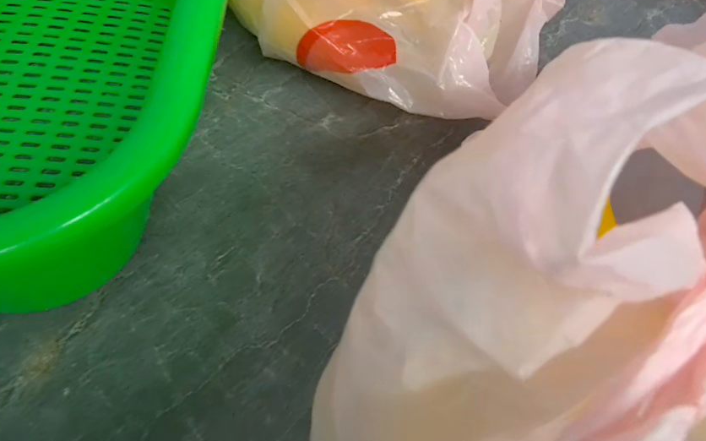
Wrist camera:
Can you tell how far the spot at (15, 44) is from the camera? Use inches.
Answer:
13.1in
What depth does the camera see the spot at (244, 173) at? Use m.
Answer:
0.308m
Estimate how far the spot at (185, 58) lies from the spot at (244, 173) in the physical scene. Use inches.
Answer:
3.9in
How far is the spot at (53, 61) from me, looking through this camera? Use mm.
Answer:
329mm
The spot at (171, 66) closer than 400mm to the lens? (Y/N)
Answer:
Y
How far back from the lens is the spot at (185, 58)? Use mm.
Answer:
213mm
